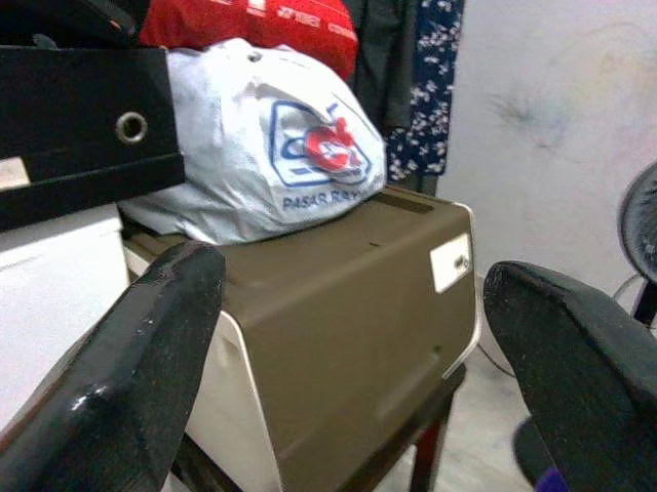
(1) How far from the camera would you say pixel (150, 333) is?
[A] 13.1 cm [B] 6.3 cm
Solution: B
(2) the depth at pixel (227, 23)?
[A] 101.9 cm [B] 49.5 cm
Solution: B
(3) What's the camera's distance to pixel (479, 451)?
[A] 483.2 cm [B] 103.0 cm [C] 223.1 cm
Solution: B
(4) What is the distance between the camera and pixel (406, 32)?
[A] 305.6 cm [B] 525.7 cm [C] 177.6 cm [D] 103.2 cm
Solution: D
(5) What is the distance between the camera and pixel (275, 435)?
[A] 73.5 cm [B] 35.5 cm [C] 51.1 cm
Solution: B
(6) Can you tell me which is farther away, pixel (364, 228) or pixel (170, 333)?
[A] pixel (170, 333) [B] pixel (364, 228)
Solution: B
